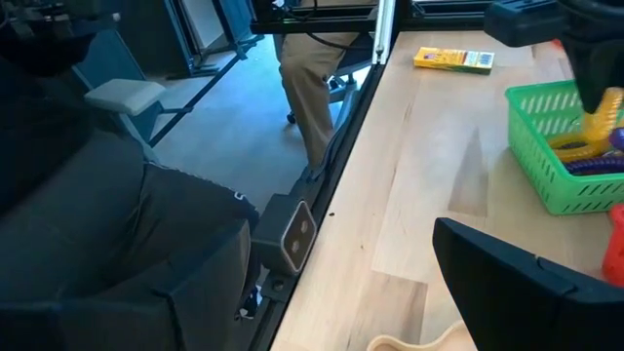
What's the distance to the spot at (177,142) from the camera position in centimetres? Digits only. 188
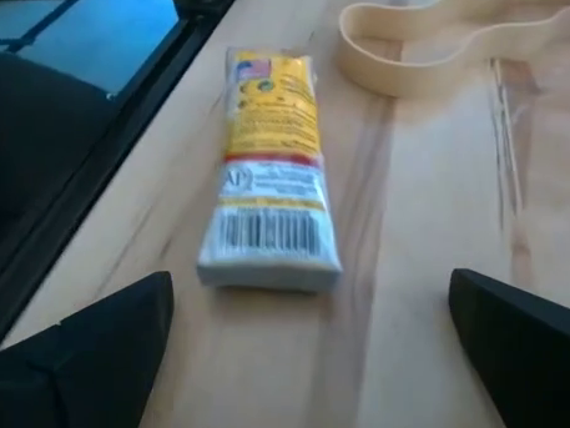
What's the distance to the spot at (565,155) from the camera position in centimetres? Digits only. 14
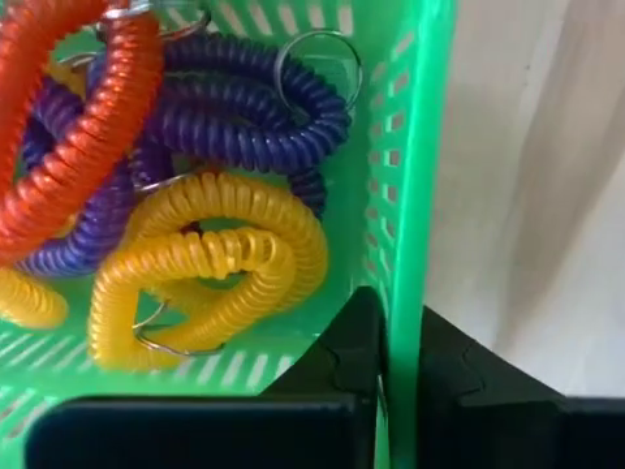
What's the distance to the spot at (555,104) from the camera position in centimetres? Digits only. 11
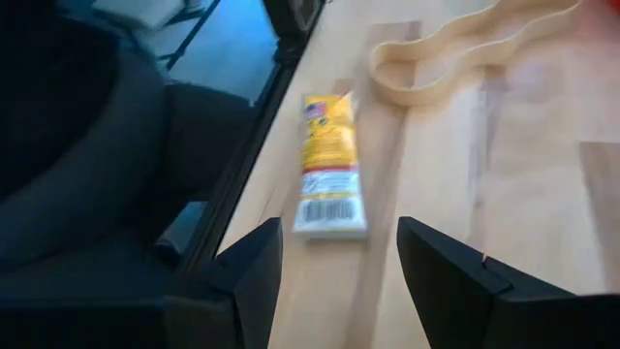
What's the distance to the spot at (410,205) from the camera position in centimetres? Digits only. 17
